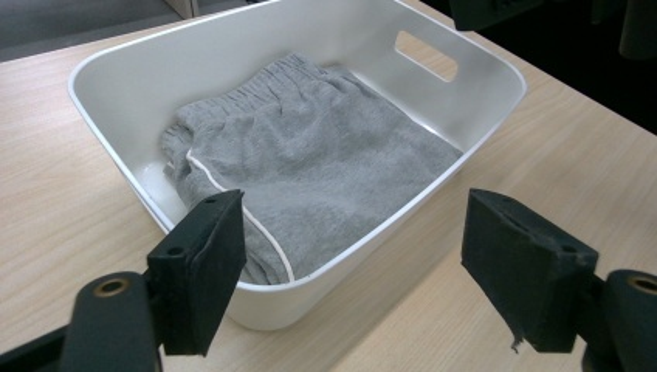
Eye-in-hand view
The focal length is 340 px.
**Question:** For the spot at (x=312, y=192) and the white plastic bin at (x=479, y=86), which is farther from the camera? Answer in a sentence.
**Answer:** Given the spot at (x=312, y=192) and the white plastic bin at (x=479, y=86), the farther one from the lens is the white plastic bin at (x=479, y=86).

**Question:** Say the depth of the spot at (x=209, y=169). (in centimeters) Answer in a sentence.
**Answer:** The estimated depth of the spot at (x=209, y=169) from the camera is 20.5 centimetres.

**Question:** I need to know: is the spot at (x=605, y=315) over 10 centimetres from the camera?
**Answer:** no

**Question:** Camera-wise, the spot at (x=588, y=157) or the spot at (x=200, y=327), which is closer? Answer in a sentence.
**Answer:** Of the spot at (x=588, y=157) and the spot at (x=200, y=327), the shallower in depth is the spot at (x=200, y=327).

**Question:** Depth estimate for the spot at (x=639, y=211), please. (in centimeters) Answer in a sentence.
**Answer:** The spot at (x=639, y=211) has a depth from the camera of 32.5 centimetres.

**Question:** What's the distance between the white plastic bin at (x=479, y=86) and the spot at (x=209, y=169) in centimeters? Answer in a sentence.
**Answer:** The distance of the white plastic bin at (x=479, y=86) from the spot at (x=209, y=169) is about 23.3 centimetres.

